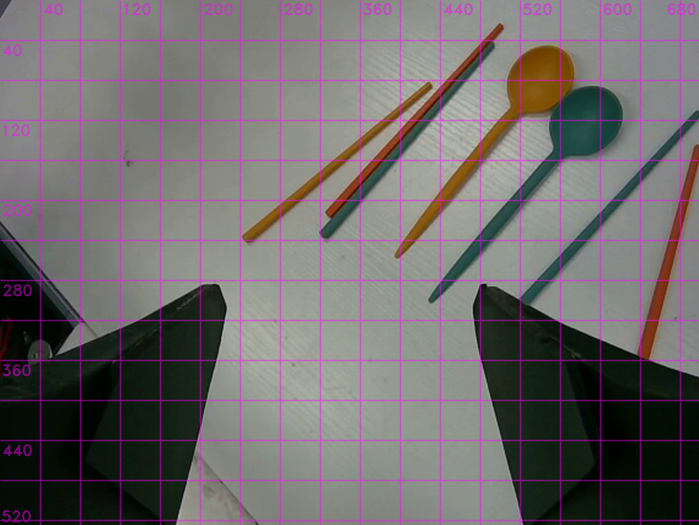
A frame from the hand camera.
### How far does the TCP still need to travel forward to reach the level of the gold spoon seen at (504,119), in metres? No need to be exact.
0.19 m

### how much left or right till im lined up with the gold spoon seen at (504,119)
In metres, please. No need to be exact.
Right 0.11 m

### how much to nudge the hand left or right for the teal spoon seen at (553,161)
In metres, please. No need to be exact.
Right 0.13 m

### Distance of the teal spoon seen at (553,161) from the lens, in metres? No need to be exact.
0.32 m

